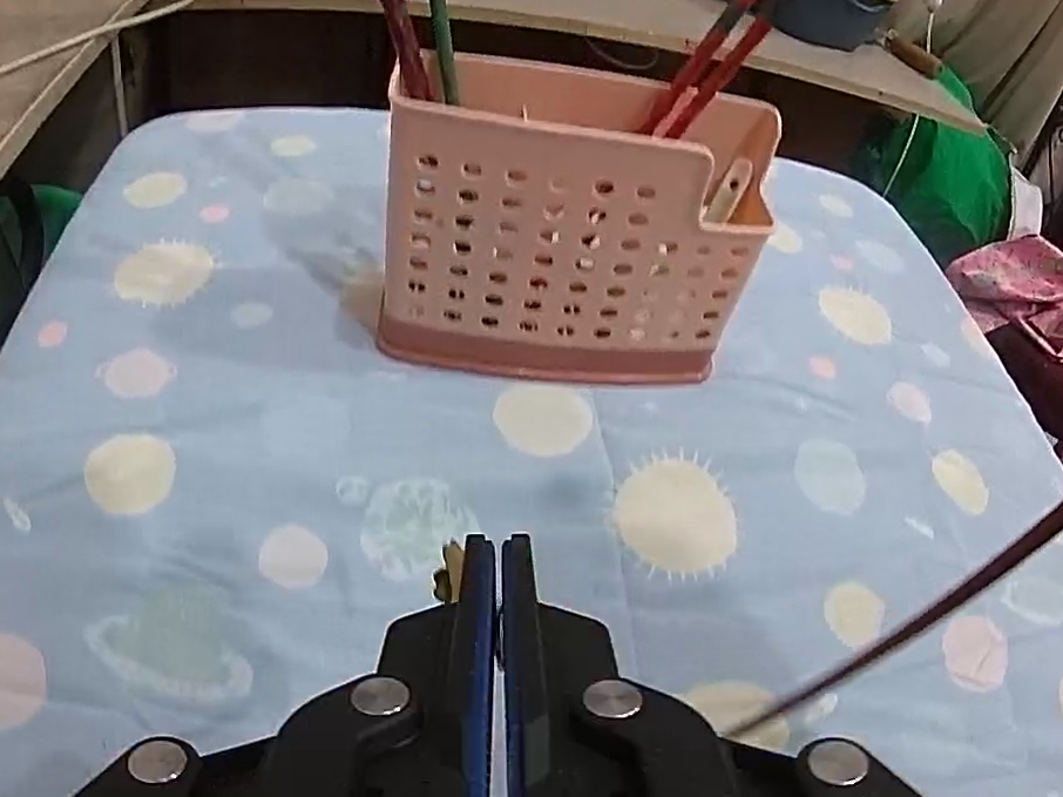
the spotted blue tablecloth near (216, 451) depth from viewpoint	31.9 centimeters.
the pink perforated utensil basket near (574, 240) depth	32.1 centimeters.
true width of the pink perforated utensil basket near (574, 240)	17.9 centimeters.
the spotted blue tablecloth near (216, 451) ↔ the pink perforated utensil basket near (574, 240) distance	19.2 centimeters.
